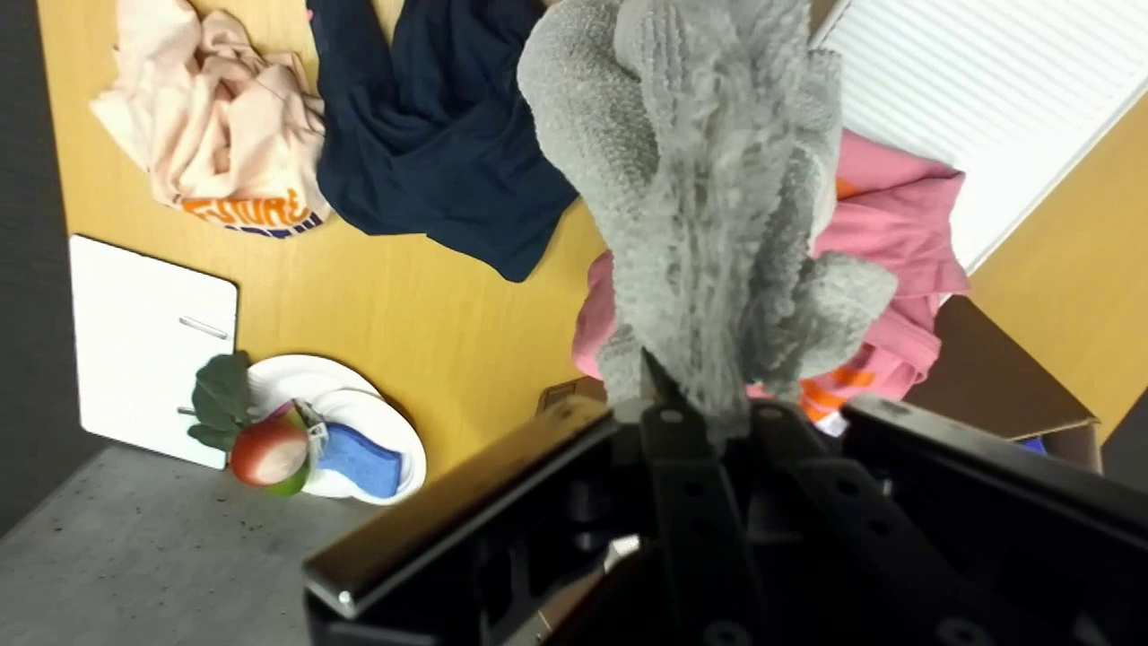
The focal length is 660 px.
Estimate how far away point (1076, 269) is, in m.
0.700
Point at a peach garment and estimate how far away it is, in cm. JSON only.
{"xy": [209, 113], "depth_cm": 62.6}
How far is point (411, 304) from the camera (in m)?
0.778
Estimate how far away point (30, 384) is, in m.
1.799
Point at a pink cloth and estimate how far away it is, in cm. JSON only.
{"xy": [899, 189], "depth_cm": 37.0}
